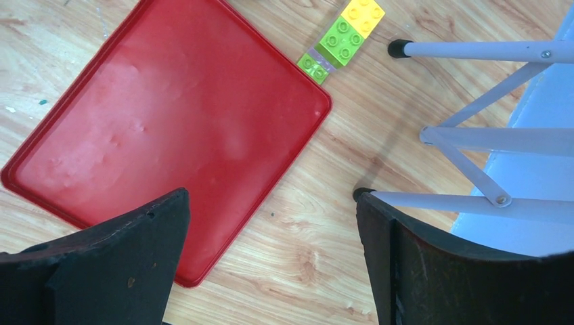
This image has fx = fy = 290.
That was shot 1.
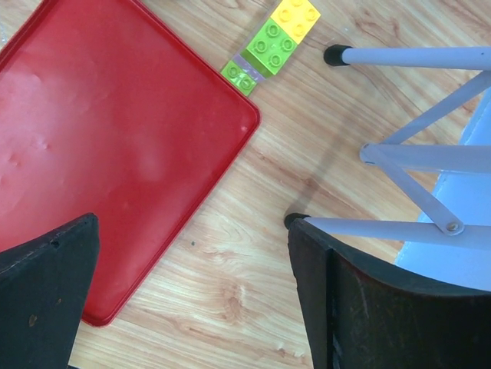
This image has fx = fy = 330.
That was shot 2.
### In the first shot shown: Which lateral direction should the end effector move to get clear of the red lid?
Right.

